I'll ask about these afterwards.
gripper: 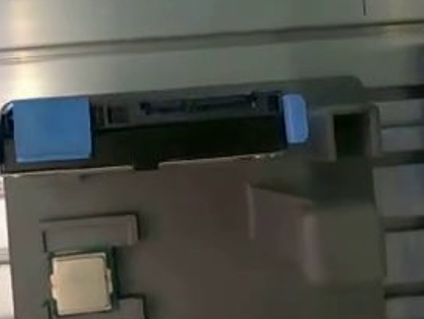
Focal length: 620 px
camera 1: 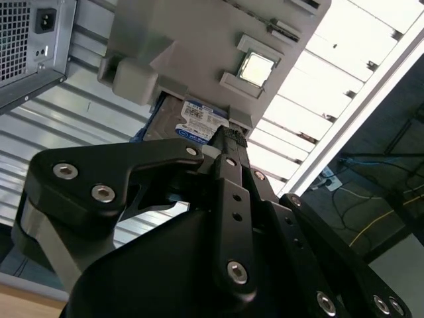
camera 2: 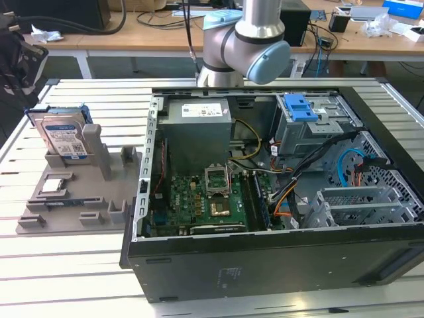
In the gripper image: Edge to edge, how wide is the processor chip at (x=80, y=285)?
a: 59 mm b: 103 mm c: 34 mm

c

